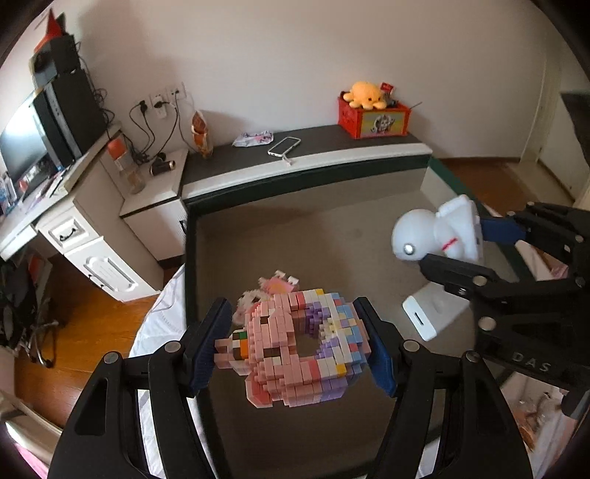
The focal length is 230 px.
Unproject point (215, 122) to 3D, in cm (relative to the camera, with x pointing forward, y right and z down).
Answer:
(93.6, -35.0, -57.2)

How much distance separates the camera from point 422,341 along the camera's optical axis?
149mm

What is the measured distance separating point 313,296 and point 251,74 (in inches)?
41.70

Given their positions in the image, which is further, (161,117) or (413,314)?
(161,117)

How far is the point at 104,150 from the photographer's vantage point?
0.643 metres

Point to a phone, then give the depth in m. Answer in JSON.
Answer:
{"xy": [284, 146], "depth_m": 0.940}

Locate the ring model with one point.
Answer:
[273, 287]

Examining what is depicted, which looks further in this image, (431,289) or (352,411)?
(431,289)

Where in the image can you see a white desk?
[81, 206]

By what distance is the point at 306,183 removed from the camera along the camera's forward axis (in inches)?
8.36

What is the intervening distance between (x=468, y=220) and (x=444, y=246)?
0.026 metres

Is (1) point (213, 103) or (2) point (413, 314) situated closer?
(2) point (413, 314)

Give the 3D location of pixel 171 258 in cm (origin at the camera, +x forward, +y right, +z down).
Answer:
(102.9, -59.1, 7.8)

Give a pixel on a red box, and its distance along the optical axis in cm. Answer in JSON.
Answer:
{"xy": [372, 118], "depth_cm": 88.5}

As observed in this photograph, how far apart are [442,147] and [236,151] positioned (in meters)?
1.510

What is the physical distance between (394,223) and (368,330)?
0.564ft

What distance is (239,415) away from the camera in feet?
0.400

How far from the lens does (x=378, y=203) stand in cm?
24.5

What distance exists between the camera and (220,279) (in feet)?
0.633

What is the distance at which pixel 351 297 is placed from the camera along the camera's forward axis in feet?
0.600

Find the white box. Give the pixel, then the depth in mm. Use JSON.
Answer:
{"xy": [431, 313], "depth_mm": 142}

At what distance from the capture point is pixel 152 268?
961 mm

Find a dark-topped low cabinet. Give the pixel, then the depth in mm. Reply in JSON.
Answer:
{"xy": [313, 147], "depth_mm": 927}
